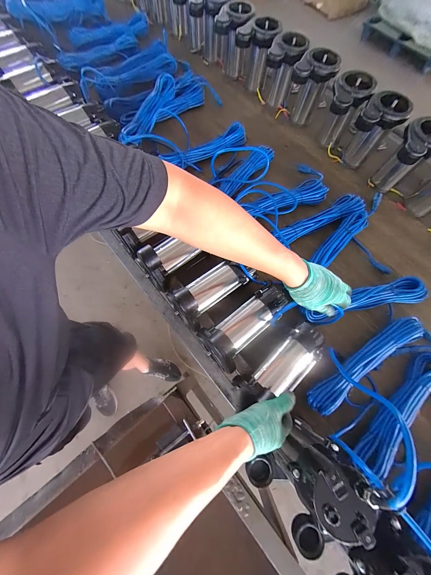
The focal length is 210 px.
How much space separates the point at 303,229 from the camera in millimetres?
651

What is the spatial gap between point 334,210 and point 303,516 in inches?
30.95

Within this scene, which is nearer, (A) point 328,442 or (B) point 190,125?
(A) point 328,442

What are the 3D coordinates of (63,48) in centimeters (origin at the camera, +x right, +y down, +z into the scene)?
(-69.3, -108.6, 95.8)

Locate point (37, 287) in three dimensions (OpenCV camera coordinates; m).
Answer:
(-0.186, 0.000, 0.221)

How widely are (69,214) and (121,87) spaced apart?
39.92 inches

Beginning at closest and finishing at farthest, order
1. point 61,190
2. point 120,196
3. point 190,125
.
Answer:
point 61,190 < point 120,196 < point 190,125

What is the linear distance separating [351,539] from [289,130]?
110.9cm

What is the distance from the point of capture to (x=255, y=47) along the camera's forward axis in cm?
77.9

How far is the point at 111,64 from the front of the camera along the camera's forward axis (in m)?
0.94

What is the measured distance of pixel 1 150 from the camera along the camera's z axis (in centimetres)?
15.4

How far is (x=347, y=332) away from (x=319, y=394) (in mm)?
207

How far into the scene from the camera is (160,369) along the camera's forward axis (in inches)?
48.00

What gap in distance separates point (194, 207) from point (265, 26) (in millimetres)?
989

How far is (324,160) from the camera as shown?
799 millimetres

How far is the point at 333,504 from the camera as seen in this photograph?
0.28 metres

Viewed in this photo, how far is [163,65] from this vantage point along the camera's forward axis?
891 millimetres

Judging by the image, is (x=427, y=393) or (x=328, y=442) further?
(x=427, y=393)

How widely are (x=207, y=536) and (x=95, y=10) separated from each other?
89.62 inches

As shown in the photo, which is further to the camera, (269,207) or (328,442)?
(269,207)

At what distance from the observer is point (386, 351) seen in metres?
0.53

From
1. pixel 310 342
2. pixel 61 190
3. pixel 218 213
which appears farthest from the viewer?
pixel 310 342

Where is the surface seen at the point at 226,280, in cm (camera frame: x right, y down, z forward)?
(2.9, -1.8, 56.1)
